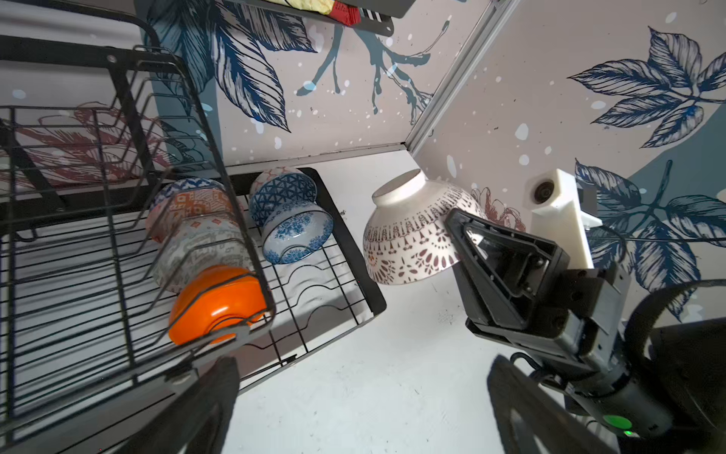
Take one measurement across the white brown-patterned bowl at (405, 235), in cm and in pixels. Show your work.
Actual span ≈ 9.4 cm
Edges: (378, 283), (445, 181)
Apparent span = √((445 - 378)² + (283 - 181)²) = 122 px
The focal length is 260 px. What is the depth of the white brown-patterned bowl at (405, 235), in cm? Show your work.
Distance = focal length × actual span / apparent span = 260 × 9.4 / 122 = 20.0 cm
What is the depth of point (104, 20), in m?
0.295
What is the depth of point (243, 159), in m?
0.544
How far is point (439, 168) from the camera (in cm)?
81.0
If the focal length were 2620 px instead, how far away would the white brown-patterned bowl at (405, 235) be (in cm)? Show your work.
Distance = focal length × actual span / apparent span = 2620 × 9.4 / 122 = 201.9 cm
